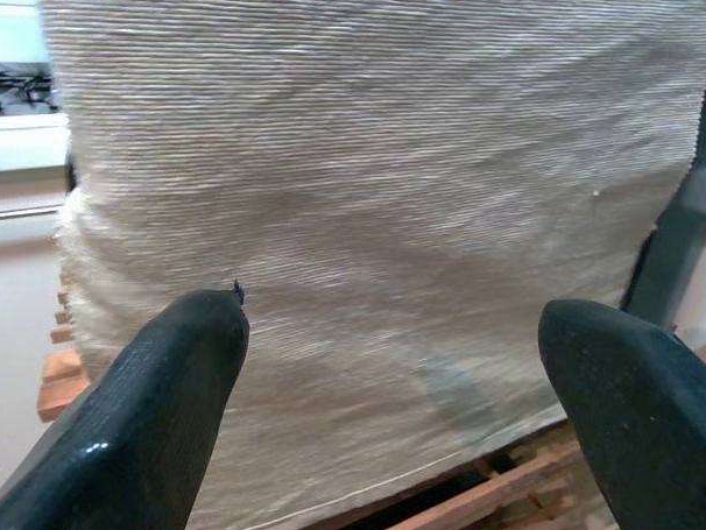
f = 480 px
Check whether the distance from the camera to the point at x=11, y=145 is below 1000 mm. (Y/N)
Y
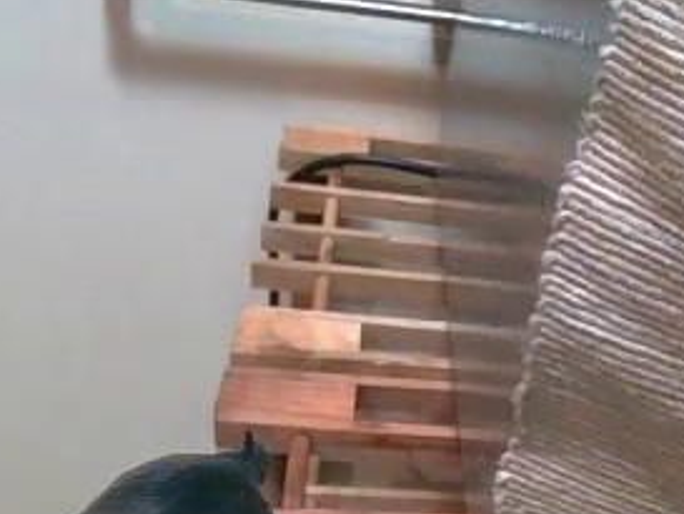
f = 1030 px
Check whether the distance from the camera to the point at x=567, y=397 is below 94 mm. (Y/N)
N
